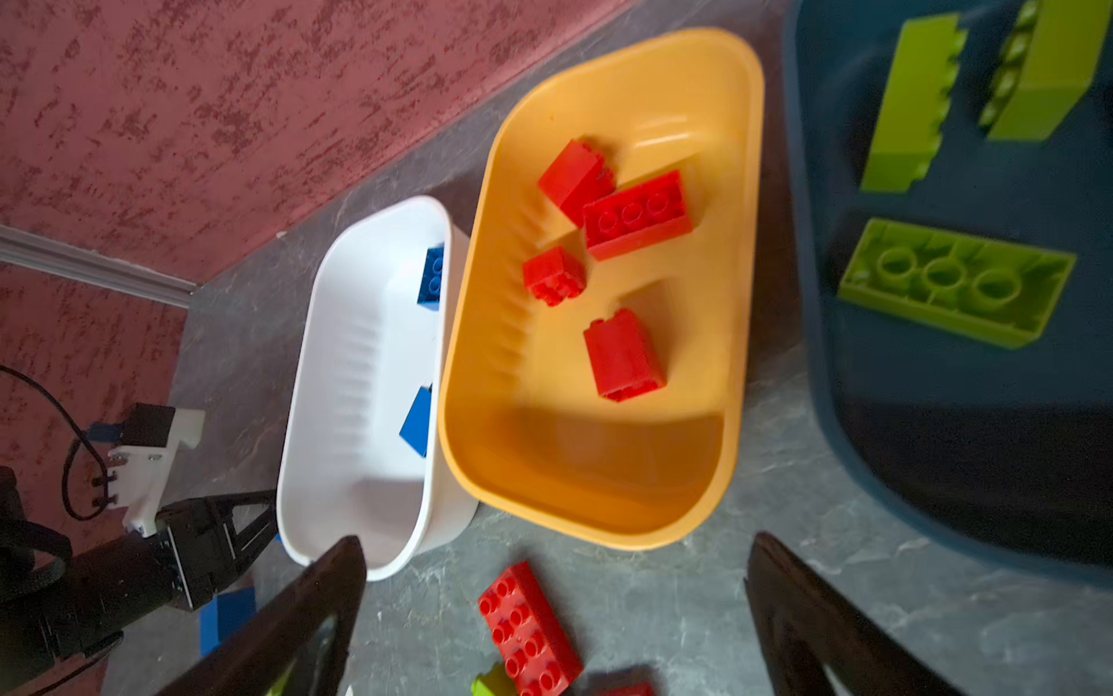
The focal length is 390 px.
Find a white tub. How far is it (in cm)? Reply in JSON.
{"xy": [357, 484], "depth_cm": 34.3}
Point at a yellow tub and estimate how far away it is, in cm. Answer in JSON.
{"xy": [612, 472], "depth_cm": 23.5}
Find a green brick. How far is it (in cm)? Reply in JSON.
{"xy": [971, 286], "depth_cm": 15.8}
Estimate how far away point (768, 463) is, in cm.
20.0
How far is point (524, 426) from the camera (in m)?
0.272
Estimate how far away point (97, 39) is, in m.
0.335
